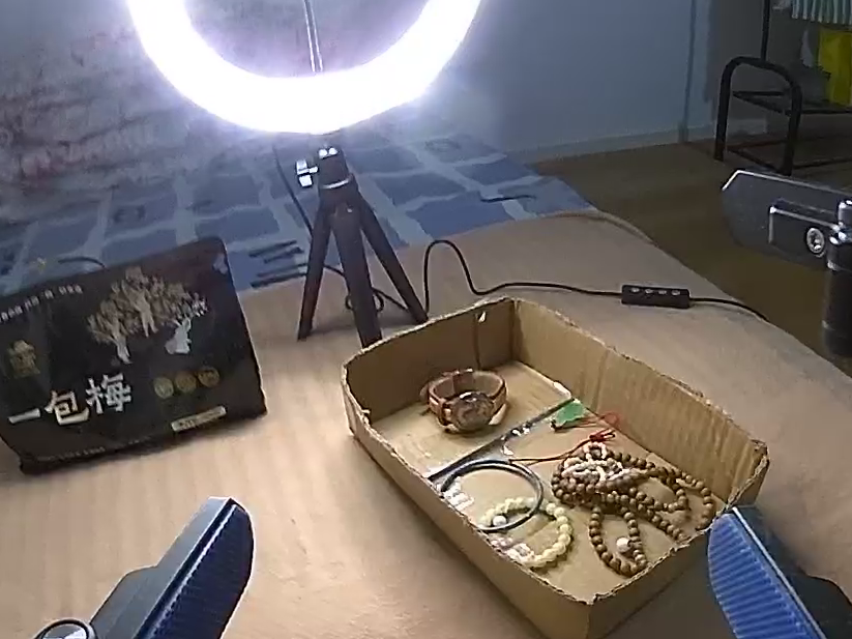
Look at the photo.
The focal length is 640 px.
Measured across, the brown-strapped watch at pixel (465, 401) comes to 5.9 cm.
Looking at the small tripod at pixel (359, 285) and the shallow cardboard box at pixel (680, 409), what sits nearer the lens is the shallow cardboard box.
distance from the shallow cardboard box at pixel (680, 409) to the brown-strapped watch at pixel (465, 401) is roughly 15.3 cm
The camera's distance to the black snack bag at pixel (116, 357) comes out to 44.8 cm.
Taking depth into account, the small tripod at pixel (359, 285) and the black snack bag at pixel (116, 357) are 20.9 cm apart.
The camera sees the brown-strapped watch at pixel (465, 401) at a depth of 45.9 cm.
